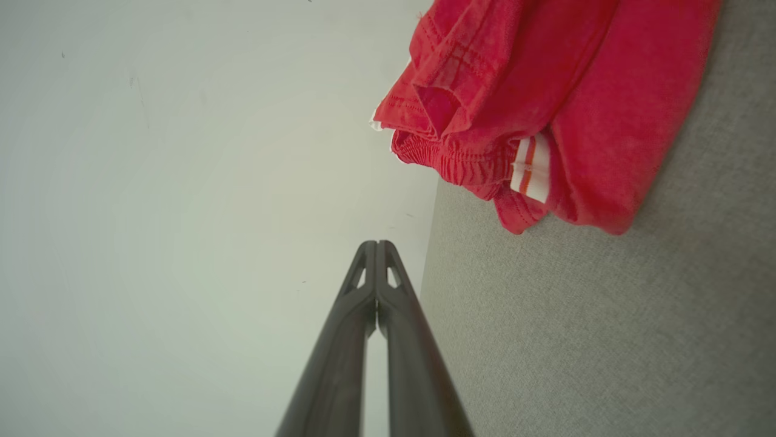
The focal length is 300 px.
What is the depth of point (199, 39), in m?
0.457
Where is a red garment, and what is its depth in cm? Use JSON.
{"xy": [567, 74], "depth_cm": 12.2}
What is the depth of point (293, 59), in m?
0.481
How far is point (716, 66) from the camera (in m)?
0.094
